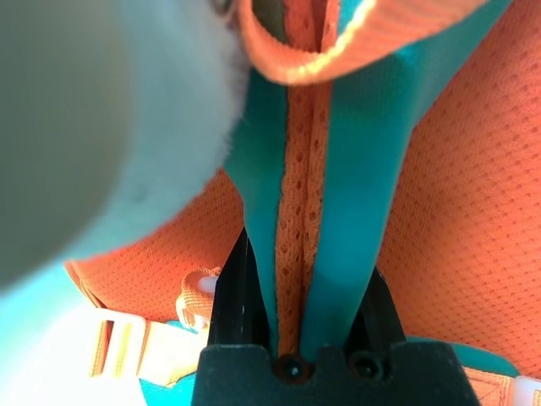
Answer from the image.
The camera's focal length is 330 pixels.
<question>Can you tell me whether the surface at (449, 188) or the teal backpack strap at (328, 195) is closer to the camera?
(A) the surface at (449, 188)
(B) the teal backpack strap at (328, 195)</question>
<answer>B</answer>
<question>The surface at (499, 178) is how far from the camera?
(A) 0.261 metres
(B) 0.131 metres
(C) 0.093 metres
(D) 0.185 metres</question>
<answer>C</answer>
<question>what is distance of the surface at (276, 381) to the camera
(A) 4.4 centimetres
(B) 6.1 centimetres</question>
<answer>B</answer>
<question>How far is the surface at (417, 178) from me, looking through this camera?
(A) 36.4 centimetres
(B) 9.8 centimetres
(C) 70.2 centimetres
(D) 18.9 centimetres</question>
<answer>B</answer>
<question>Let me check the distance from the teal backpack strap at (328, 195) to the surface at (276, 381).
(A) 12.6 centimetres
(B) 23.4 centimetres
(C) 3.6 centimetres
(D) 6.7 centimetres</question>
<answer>C</answer>
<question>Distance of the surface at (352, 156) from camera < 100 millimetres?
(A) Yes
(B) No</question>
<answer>A</answer>
